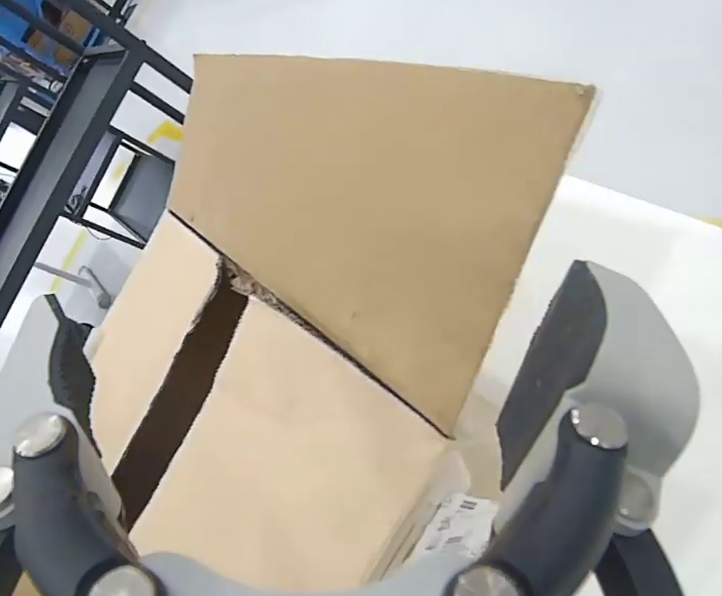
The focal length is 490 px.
Range to the spot at 321,151?
1) 4 in 2) 9 in

2)

Report the depth value at the spot at 649,233.
1) 25 in 2) 12 in

2)

Looking at this photo, is the spot at 314,479 farther from the camera than the spot at 162,557?
1) Yes 2) No

1)

Camera distance of the spot at 74,354?
1) 4 in 2) 2 in

1)

What is the depth value of the spot at 407,470?
1) 14 in 2) 7 in 3) 4 in

2)

What depth does the camera see the spot at 630,491 at?
1) 1 in 2) 6 in 3) 3 in 4) 2 in

3)

